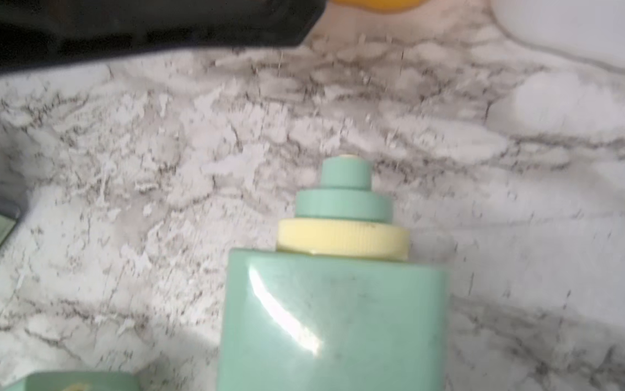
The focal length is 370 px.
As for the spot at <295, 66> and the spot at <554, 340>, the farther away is the spot at <295, 66>.
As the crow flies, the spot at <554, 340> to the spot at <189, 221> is 22.5 centimeters.
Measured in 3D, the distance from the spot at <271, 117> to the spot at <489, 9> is 17.0 centimeters.
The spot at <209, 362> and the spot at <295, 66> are 20.0 centimeters apart.
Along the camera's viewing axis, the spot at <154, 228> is 25.2 centimeters out.
